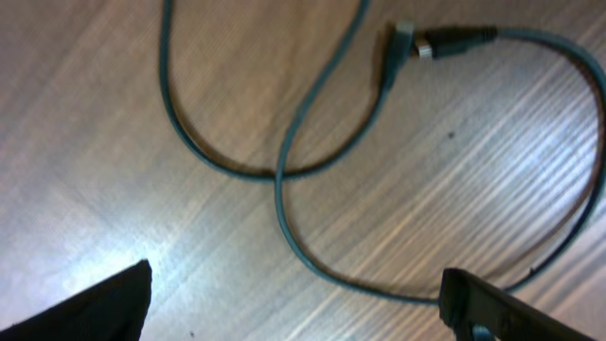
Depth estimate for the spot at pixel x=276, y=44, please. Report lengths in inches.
8.3 in.
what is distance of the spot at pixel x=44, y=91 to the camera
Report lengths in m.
0.222 m, roughly.
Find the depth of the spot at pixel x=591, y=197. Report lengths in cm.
22.2 cm from the camera.
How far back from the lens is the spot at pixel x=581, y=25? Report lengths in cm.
About 20.3 cm.
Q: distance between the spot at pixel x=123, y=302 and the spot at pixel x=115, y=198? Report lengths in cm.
It comes to 18.2 cm.
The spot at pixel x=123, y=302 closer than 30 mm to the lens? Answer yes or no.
no
